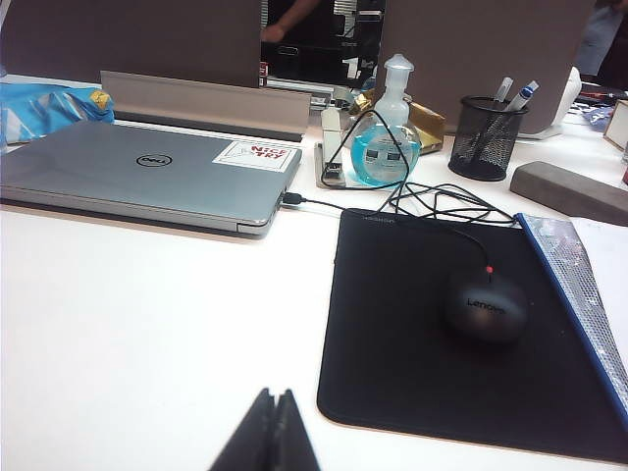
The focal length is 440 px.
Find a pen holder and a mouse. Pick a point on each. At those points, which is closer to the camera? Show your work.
Pen holder: at (487, 131), depth: about 62.5 cm
Mouse: at (485, 304), depth: about 33.3 cm
Comparison: 33.3 < 62.5
Answer: mouse
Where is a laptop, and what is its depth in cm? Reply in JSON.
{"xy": [219, 183], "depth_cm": 49.8}
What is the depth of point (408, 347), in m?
0.325
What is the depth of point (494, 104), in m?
0.653
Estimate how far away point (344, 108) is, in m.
0.873
